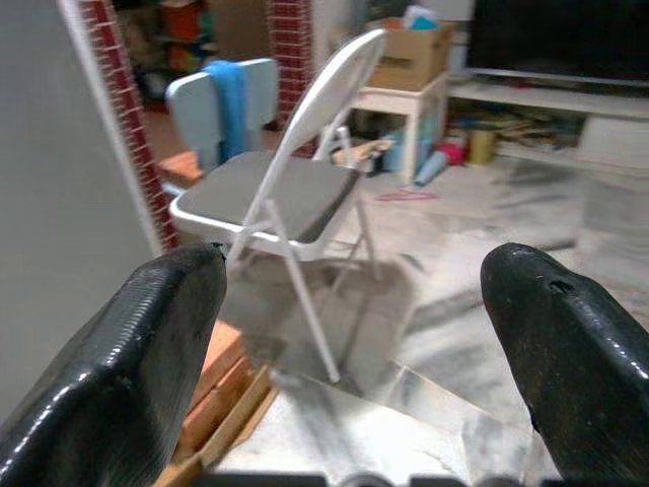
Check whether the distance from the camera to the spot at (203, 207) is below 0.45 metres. Nope
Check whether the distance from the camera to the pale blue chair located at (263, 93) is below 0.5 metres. Nope
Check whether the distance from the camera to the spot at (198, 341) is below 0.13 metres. Yep
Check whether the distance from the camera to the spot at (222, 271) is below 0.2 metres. Yep
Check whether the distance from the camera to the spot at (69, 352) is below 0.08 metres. Yep
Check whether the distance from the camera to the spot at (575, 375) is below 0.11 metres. Yep
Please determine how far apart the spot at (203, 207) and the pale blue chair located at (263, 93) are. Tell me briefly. ~0.43 metres
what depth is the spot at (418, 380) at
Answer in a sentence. The spot at (418, 380) sits about 0.98 metres away.
